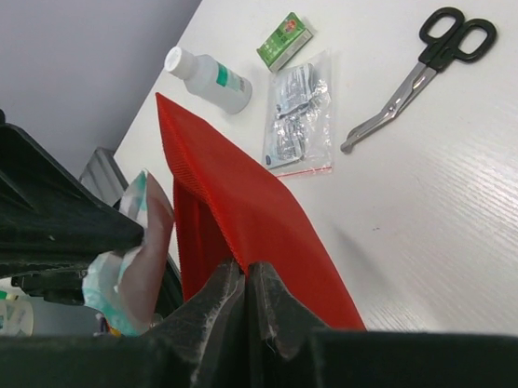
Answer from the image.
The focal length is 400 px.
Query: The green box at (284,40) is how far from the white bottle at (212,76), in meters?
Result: 0.087
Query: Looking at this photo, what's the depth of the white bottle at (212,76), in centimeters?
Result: 43.3
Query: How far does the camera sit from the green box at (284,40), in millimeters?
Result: 433
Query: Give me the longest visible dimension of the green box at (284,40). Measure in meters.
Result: 0.058
